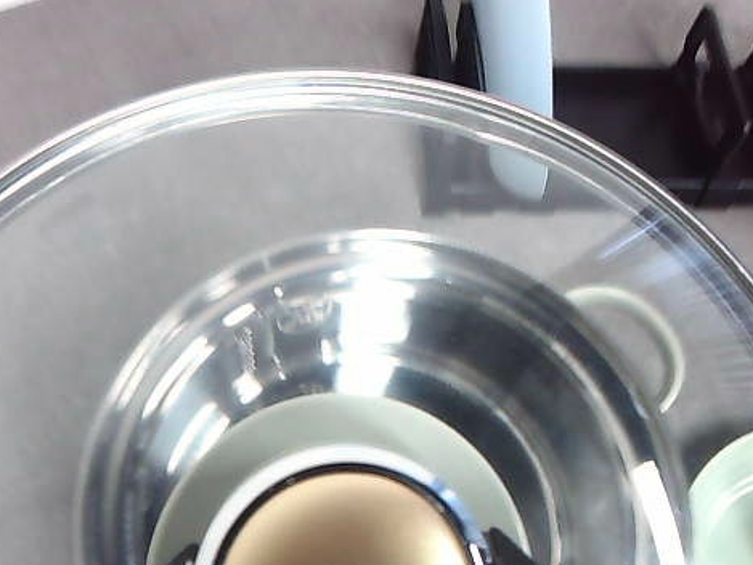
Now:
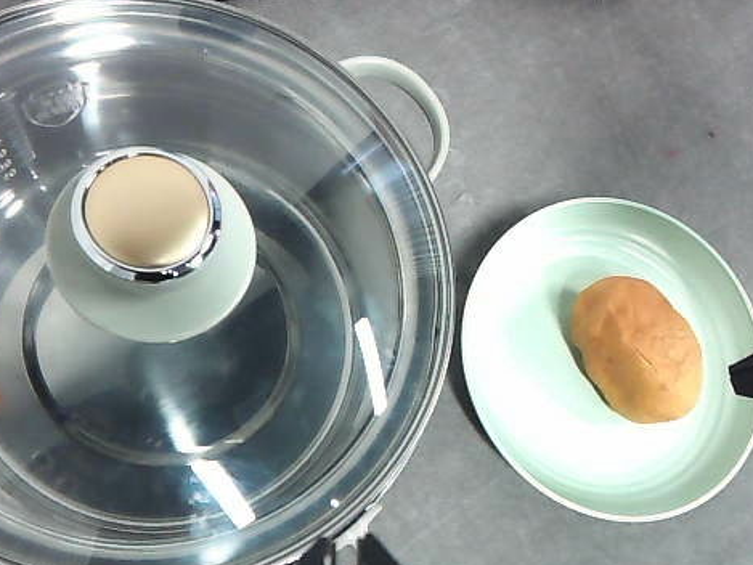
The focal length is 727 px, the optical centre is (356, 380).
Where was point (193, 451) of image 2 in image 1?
out of view
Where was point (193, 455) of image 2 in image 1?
out of view
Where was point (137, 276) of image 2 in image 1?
hidden
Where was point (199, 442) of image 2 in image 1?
out of view
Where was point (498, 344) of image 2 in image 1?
out of view
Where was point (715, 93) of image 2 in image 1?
out of view
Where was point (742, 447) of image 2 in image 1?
out of view
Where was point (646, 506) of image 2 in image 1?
out of view
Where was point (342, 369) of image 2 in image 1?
out of view
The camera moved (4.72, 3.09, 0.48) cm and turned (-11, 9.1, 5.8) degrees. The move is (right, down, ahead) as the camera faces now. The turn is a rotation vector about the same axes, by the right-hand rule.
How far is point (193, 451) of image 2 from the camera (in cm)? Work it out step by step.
Match in image 1: out of view, so can't triangulate
Estimated depth ~ 37.4 cm
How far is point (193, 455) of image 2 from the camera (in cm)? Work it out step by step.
Match in image 1: out of view, so can't triangulate
Estimated depth ~ 37.2 cm
